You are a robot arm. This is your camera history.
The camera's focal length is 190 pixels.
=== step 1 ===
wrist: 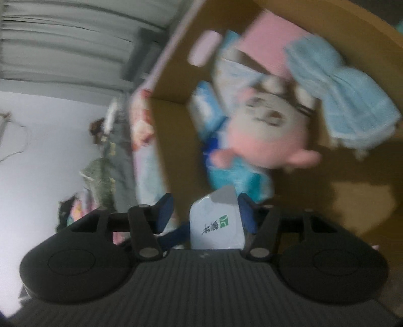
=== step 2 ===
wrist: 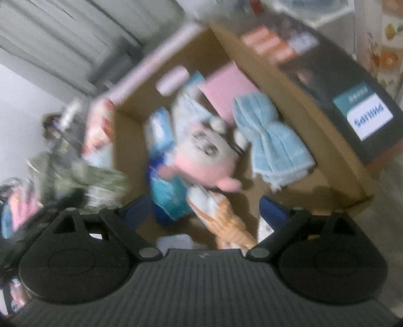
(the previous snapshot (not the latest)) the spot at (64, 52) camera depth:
1704 mm
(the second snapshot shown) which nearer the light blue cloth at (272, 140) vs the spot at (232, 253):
the spot at (232, 253)
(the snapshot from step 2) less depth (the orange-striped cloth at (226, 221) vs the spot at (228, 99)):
the orange-striped cloth at (226, 221)
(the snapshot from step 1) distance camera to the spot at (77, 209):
1142 mm
